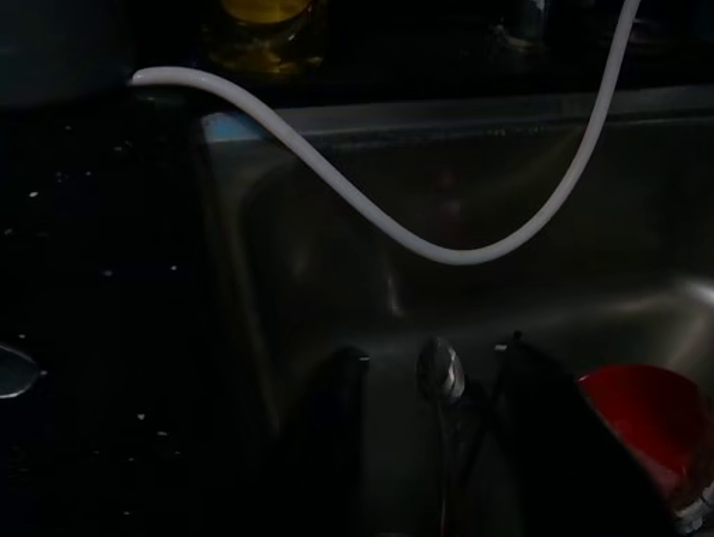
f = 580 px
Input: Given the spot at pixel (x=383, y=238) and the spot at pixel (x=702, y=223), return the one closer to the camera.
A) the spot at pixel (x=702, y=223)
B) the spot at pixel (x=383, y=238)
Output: B) the spot at pixel (x=383, y=238)
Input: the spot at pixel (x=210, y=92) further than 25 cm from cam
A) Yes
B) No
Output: A) Yes
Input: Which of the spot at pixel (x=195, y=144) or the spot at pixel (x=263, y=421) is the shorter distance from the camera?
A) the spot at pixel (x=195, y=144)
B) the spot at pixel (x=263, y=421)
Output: B) the spot at pixel (x=263, y=421)
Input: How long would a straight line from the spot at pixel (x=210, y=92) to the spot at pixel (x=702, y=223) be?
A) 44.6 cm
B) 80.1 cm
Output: A) 44.6 cm
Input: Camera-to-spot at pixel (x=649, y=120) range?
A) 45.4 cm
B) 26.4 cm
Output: A) 45.4 cm
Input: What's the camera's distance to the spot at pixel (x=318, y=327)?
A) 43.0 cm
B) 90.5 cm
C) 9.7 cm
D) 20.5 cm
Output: A) 43.0 cm
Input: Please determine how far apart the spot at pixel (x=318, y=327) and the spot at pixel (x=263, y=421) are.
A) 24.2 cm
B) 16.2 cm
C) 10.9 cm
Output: A) 24.2 cm
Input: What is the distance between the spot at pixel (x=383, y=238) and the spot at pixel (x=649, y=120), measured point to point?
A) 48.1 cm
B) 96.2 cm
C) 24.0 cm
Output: C) 24.0 cm
